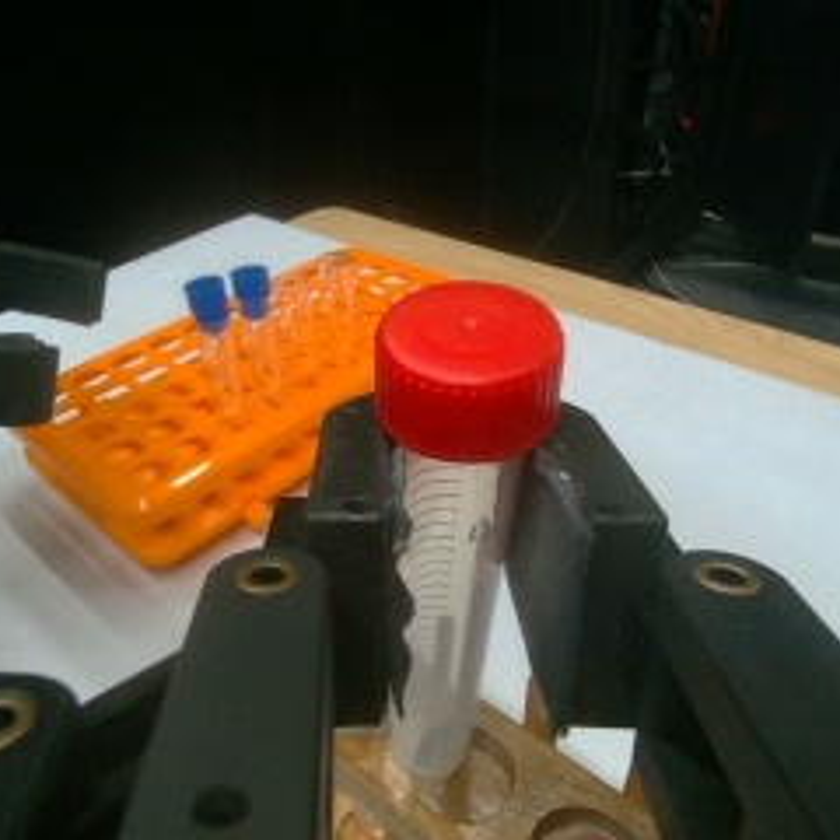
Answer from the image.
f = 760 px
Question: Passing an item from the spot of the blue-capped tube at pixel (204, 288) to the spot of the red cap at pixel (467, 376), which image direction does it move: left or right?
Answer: right

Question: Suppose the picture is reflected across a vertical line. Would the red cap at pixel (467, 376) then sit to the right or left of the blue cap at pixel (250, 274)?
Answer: left

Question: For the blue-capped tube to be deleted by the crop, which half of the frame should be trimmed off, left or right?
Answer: left

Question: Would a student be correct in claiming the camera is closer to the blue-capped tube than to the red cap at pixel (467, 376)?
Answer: no

